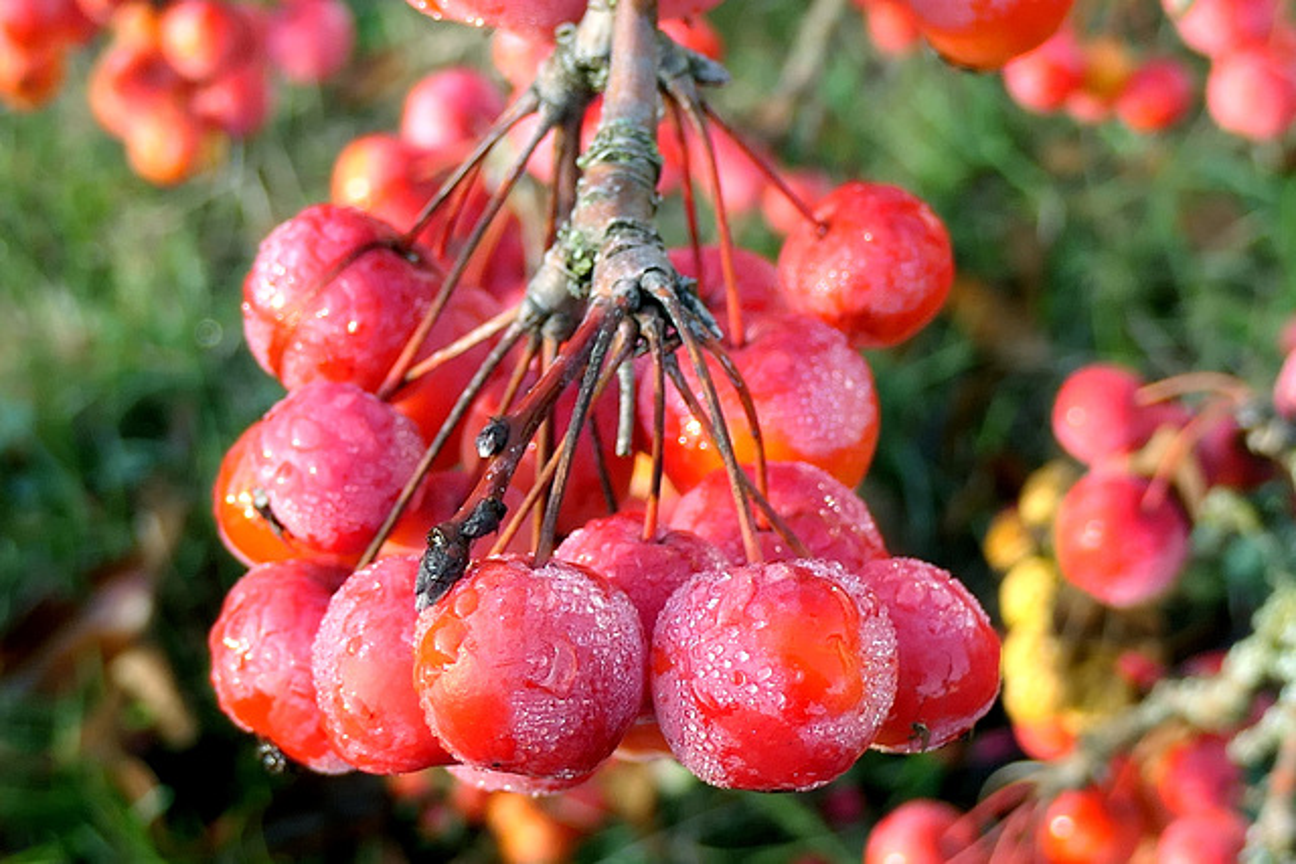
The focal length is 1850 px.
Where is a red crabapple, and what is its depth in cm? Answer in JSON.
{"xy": [772, 674], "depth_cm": 16.2}
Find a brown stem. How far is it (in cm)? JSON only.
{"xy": [501, 468], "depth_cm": 16.4}
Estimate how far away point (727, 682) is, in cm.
16.3
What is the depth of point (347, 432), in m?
0.19
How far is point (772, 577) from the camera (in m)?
0.17
